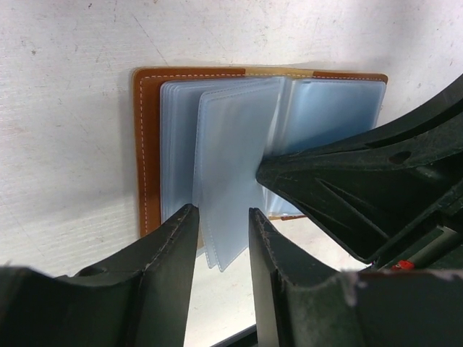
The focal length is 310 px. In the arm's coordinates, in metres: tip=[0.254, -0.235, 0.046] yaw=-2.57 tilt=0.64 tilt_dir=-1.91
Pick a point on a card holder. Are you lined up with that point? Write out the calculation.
Card holder: at (148, 144)
Going straight down, the gripper lands at: (208, 198)
Gap right in the picture ≈ -0.022 m
Gap up in the picture ≈ 0.026 m
Picture right, in the arm's axes = (cos(yaw), sin(yaw)) = (cos(-2.57), sin(-2.57)) = (-0.841, -0.541)
Picture up, in the arm's axes = (-sin(yaw), cos(yaw)) = (0.541, -0.841)
Move = gap right × picture right + gap up × picture up = -0.022 × (-0.841, -0.541) + 0.026 × (0.541, -0.841) = (0.033, -0.010) m
New position = tip + move = (0.254, -0.235) + (0.033, -0.010) = (0.287, -0.245) m
Distance to move = √(0.033² + (-0.010)²) = 0.034 m
Lined up (within 0.02 m)? 0.034 ≥ 0.02, so no
